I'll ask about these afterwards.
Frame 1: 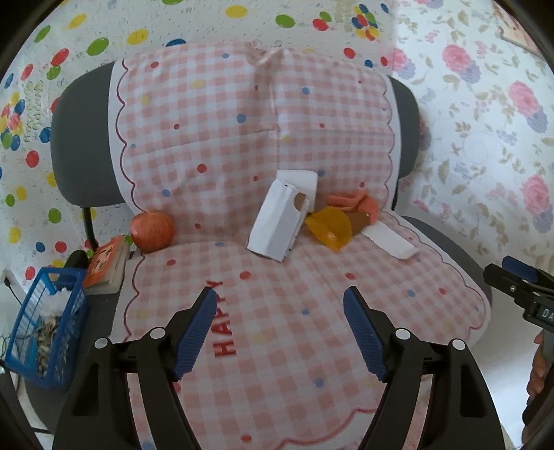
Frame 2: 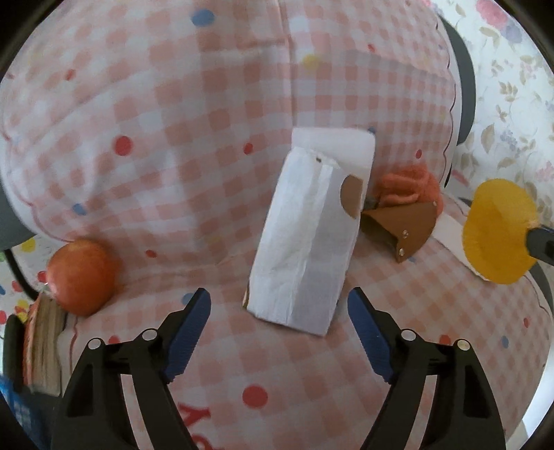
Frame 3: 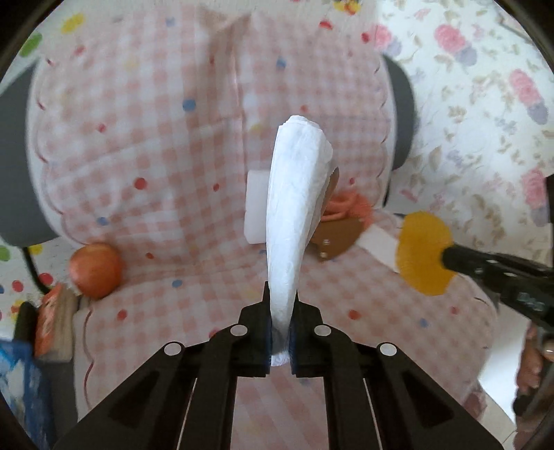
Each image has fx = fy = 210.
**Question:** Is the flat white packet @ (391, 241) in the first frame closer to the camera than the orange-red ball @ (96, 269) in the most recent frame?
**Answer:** no

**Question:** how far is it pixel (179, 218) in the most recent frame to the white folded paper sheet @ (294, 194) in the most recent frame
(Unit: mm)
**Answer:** 200

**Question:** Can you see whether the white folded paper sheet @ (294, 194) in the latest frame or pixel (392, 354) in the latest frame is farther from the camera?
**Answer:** white folded paper sheet @ (294, 194) in the latest frame

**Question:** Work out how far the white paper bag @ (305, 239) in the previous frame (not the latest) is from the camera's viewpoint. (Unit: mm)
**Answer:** 141

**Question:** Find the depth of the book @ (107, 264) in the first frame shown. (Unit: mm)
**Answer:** 241

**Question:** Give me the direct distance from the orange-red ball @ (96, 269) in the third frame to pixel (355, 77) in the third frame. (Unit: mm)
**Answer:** 475

